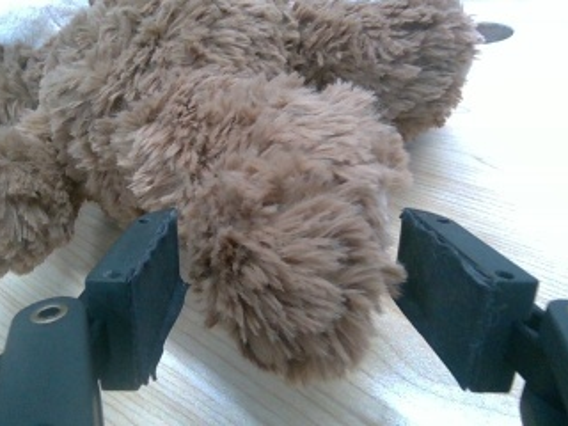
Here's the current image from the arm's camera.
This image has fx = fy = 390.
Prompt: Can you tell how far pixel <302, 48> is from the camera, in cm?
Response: 16.9

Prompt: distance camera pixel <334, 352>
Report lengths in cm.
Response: 8.6

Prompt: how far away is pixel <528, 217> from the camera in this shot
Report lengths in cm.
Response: 19.1

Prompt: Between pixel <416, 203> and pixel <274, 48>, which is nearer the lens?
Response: pixel <274, 48>

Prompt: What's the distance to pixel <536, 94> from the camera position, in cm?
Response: 26.5

